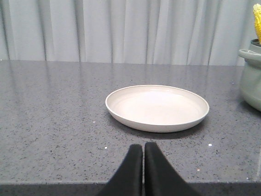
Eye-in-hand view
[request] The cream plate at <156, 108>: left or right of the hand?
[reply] It's right for the cream plate at <156, 108>.
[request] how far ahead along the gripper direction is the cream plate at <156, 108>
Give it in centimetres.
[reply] 32.6 centimetres forward.
